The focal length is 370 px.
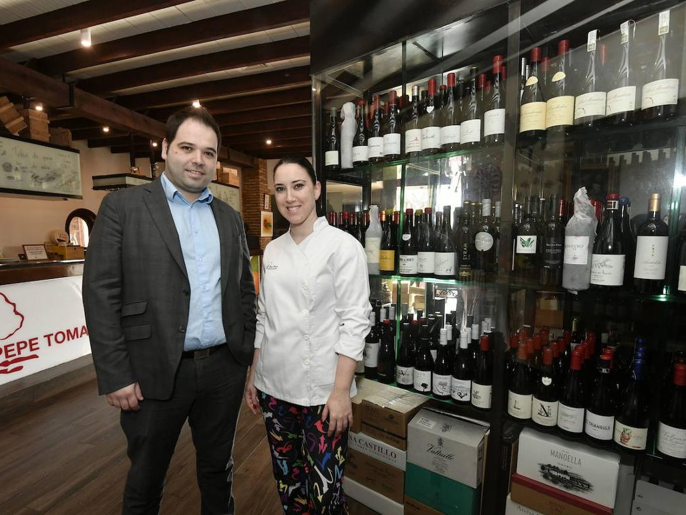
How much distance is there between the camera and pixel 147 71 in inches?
170

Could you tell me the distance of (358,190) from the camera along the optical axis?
2152 mm

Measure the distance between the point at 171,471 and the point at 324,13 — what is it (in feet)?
8.75

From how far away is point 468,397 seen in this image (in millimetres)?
1626

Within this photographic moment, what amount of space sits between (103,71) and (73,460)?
14.4ft

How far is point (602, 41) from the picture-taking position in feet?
4.77

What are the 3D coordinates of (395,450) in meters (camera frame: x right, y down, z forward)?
(0.25, 0.93, 1.82)

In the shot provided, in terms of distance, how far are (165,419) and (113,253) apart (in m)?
0.62

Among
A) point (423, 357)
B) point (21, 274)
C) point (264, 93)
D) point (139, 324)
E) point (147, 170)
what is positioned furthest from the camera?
point (147, 170)

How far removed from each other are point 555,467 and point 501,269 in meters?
0.75

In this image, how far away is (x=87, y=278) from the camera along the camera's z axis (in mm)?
1192

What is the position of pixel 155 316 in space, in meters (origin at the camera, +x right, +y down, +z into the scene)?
(-0.66, 0.21, 1.27)

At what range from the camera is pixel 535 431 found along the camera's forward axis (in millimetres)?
1527

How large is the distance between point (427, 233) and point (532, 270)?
1.87 feet

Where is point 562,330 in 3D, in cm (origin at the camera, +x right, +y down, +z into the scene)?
(95, 32, 171)

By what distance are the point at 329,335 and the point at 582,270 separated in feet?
2.95

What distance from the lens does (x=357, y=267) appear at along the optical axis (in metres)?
1.34

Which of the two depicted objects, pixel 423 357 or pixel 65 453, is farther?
pixel 65 453

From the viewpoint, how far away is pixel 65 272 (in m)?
3.30

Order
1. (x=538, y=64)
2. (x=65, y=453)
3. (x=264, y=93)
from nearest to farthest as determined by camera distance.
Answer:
1. (x=538, y=64)
2. (x=65, y=453)
3. (x=264, y=93)

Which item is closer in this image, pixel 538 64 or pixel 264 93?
pixel 538 64

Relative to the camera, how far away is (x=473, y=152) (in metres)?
1.60
